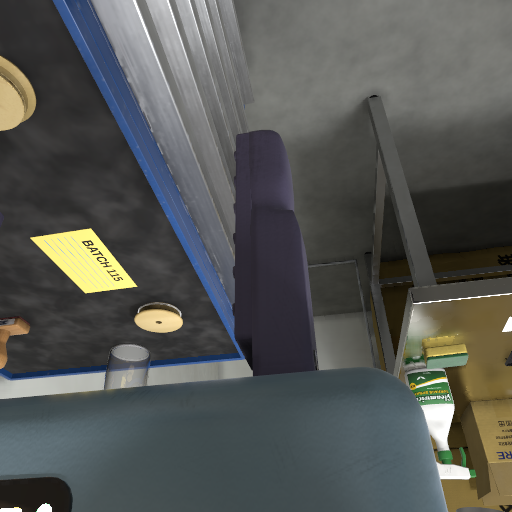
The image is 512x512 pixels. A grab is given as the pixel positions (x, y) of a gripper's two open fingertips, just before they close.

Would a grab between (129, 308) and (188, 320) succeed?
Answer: Yes

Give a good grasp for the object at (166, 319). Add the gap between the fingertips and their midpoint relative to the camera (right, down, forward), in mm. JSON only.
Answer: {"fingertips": [[128, 311], [190, 316]], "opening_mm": 90, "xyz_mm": [-141, 85, 663]}

